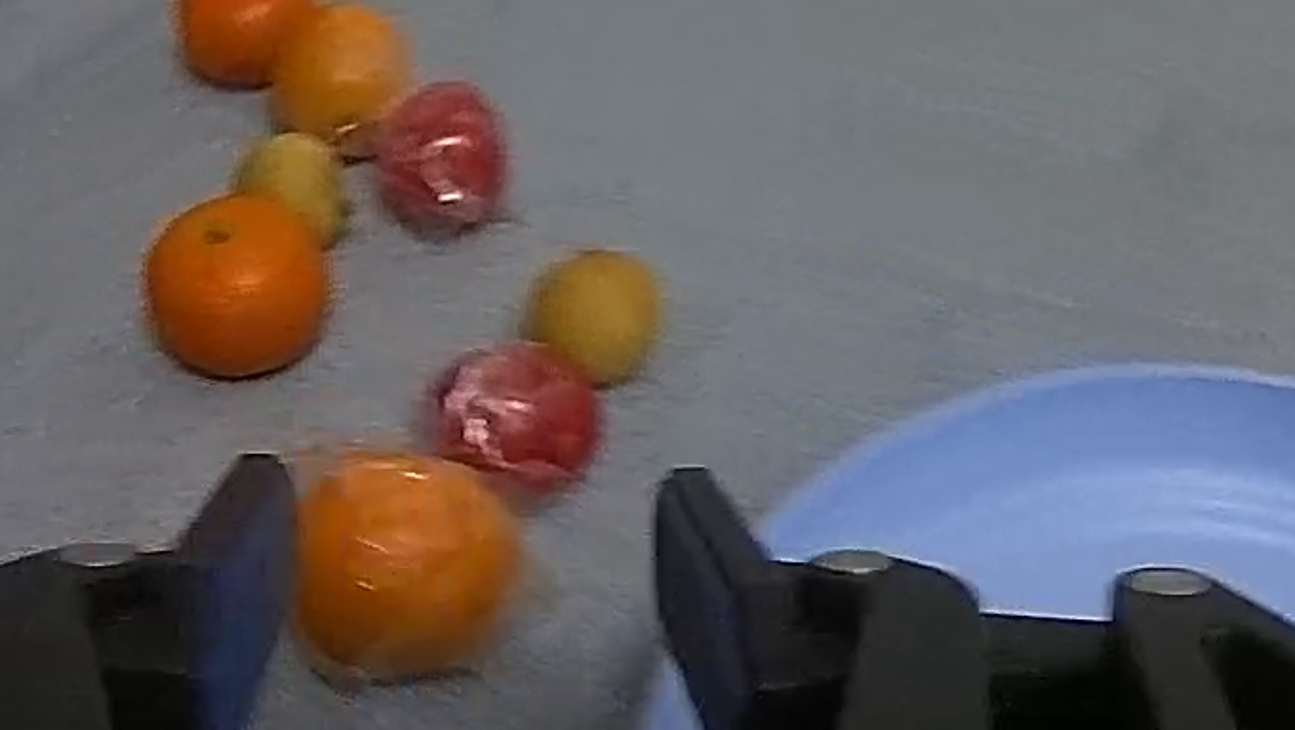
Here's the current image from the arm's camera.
Input: The orange at (231, 281) width?
(A) 38 millimeters
(B) 8 millimeters
(C) 17 millimeters
(D) 84 millimeters
Output: (A) 38 millimeters
Input: How distant is the orange at (231, 281) from the small yellow fruit at (591, 307)?
(A) 72 millimeters
(B) 47 millimeters
Output: (A) 72 millimeters
